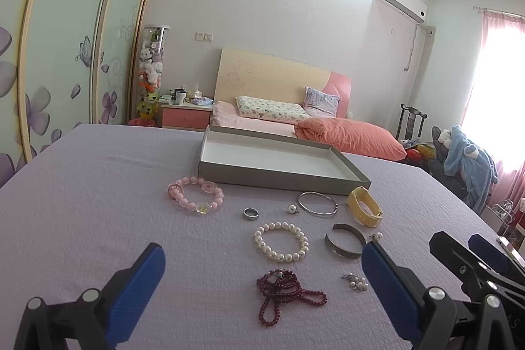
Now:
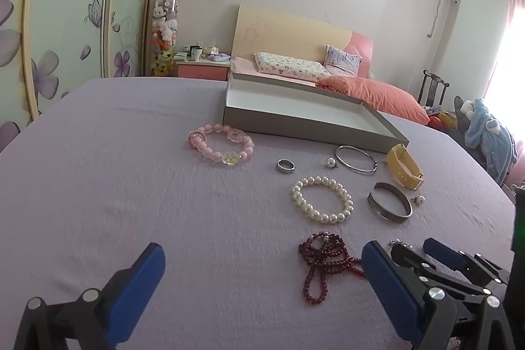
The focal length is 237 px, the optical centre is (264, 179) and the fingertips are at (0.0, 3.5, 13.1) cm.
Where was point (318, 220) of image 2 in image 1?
[275, 259]
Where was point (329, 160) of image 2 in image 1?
[290, 207]
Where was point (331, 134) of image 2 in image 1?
[296, 182]
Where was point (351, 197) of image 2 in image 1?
[308, 239]
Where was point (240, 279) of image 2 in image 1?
[207, 305]
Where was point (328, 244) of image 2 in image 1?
[282, 279]
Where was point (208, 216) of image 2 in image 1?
[183, 257]
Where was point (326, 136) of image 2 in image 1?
[291, 184]
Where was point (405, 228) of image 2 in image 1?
[359, 263]
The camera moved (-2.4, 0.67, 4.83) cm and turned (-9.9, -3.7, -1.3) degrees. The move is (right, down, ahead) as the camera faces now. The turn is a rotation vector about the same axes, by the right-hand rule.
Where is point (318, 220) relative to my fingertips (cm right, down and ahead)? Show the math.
Match in image 1: (275, 259)
Lens distortion: small
With the camera's turn undone = (275, 259) rotated by (9.9, 3.7, 1.3) degrees = (288, 216)
Shift in x = 288 - 318 = -30 px
Pixels from centre = 288 - 264 = 24 px
Depth = (focal length * move right - pixels from centre * move ahead) / shift = (237 * (-2.4) - 24 * 4.83) / (-30) = (-568.8 - 115.92) / (-30) = -684.72 / (-30) = 22.8 cm
Right of the camera ≈ 5.3 cm
Down from the camera ≈ 4.1 cm
From the fingertips = (right, down, depth) - fingertips = (5.3, 4.1, 22.8) - (0.0, 3.5, 13.1) = (5.3, 0.6, 9.7) cm
If I closed now, would that point be between the fingertips? no
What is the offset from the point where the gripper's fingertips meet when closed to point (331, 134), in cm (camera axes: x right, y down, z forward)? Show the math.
Match in image 1: (296, 182)
Lens distortion: too large to triangulate
Depth ≈ 34.9 cm
Right of the camera ≈ 10.3 cm
Down from the camera ≈ -6.8 cm
From the fingertips = (right, down, depth) - fingertips = (10.3, -6.8, 34.9) - (0.0, 3.5, 13.1) = (10.3, -10.3, 21.8) cm
If I closed now, would that point be between the fingertips? no
